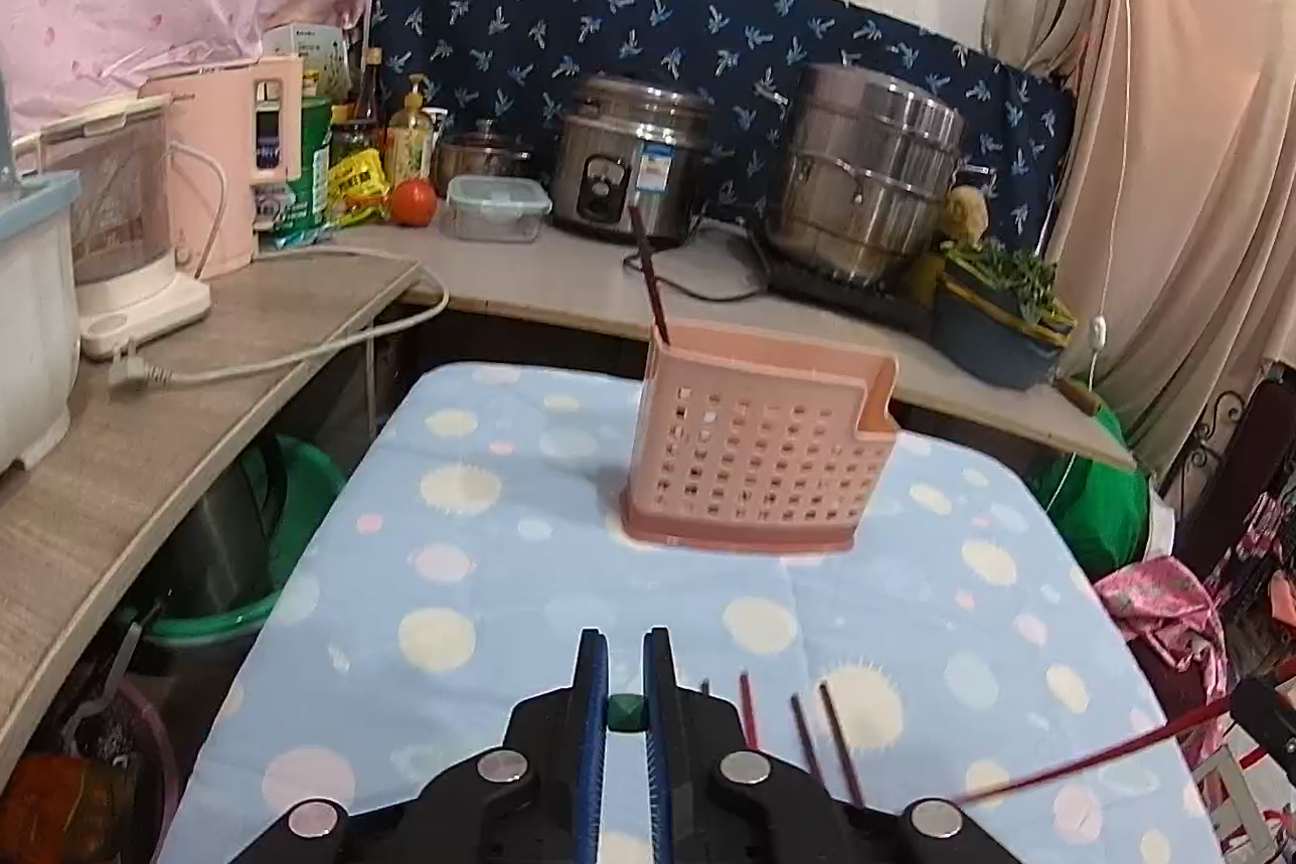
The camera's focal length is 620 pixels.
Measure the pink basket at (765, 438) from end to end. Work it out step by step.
True span ~ 16.0 cm
Endpoints: (745, 552), (779, 335)
Span in pixels = sqrt((779 - 745)**2 + (552 - 335)**2) = 220 px
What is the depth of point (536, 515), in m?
0.448
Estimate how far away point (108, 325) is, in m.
0.383
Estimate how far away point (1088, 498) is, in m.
0.862
